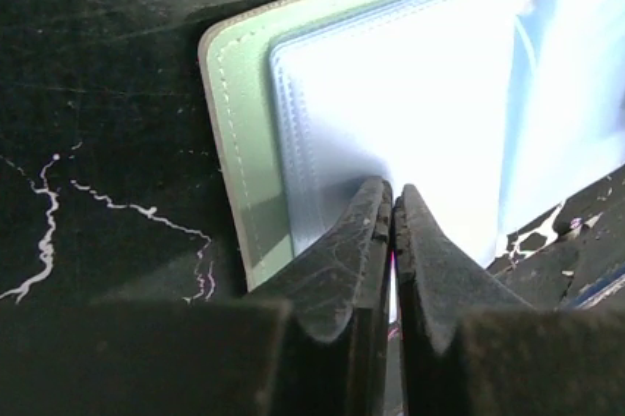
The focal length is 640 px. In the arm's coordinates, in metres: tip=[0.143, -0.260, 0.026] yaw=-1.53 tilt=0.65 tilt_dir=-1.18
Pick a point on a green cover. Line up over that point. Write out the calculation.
Green cover: pixel (236, 43)
Where the gripper would land: (359, 159)
Error right in the picture ≈ -0.026 m
Error up in the picture ≈ 0.044 m
Picture right, in the arm's axes = (cos(yaw), sin(yaw)) = (cos(-1.53), sin(-1.53)) = (0.041, -0.999)
Picture up, in the arm's axes = (-sin(yaw), cos(yaw)) = (0.999, 0.041)
Move = error right × picture right + error up × picture up = -0.026 × (0.041, -0.999) + 0.044 × (0.999, 0.041) = (0.043, 0.028) m
Target = tip + move = (0.143, -0.260) + (0.043, 0.028) = (0.186, -0.232) m
Length of the move = √(0.043² + 0.028²) = 0.051 m
Already lined up (within 0.02 m)? 0.051 ≥ 0.02, so no
